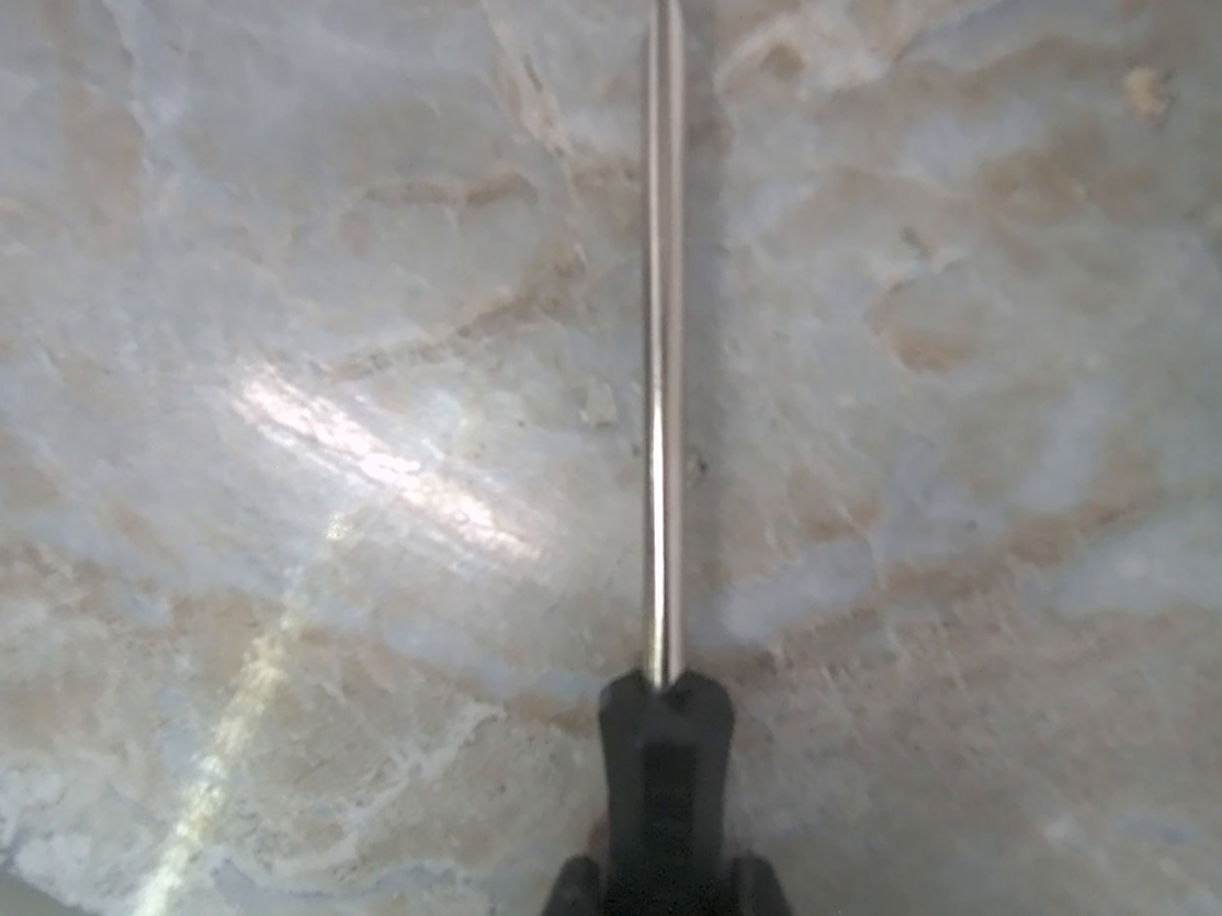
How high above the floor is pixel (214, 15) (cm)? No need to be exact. 0
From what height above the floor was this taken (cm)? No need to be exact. 8
